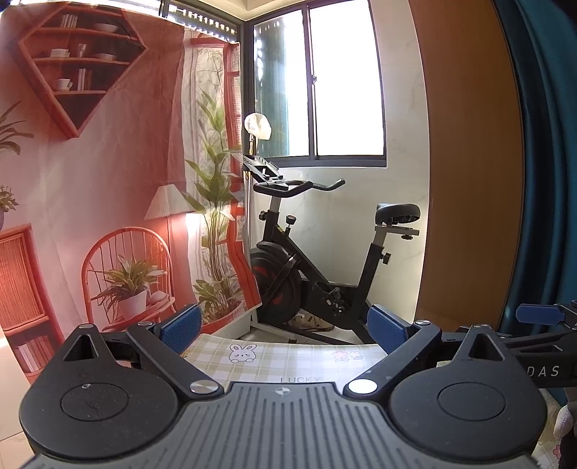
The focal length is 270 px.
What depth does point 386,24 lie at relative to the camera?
108.7 cm

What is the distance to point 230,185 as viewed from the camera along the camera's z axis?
1.26 m

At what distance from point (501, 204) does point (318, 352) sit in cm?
67.0

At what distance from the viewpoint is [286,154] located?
177.6 cm

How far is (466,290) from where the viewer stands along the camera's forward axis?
68.9 centimetres

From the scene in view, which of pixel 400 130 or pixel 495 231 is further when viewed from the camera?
pixel 400 130

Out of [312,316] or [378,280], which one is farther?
[312,316]

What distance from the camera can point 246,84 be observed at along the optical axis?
176.8 centimetres

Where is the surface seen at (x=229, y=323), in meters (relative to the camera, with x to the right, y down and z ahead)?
(-0.267, 0.398, 1.289)

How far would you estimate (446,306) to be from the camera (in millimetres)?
737

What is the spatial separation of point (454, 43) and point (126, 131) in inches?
43.62

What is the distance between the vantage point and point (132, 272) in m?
0.85

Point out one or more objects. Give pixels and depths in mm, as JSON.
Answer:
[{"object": "printed fabric backdrop", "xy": [108, 180], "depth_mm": 731}, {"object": "black exercise bike", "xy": [305, 264], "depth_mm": 1368}, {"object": "flat wooden panel", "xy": [469, 162], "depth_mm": 609}]

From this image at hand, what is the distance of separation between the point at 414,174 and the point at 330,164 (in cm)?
52.2

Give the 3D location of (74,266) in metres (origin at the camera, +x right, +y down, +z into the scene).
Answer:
(-0.646, 0.071, 0.649)

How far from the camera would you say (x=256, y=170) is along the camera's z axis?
1335 millimetres

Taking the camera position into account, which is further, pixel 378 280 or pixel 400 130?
pixel 378 280

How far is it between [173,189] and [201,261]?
0.37 meters
